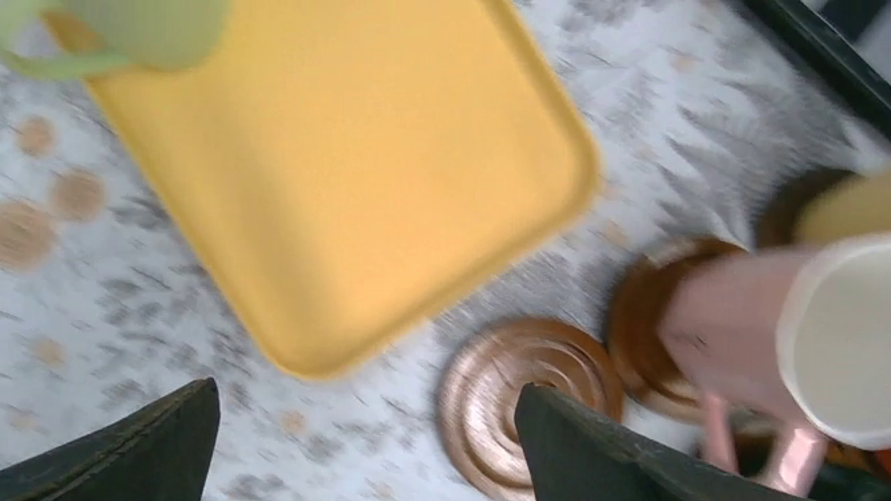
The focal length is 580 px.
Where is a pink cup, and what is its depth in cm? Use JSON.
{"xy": [802, 327], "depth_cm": 23.4}
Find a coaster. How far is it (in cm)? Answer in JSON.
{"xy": [530, 351], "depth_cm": 33.1}
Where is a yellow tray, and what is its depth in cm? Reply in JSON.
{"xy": [364, 154], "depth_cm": 32.5}
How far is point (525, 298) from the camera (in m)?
0.338
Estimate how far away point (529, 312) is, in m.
0.339
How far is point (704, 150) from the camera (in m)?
0.343
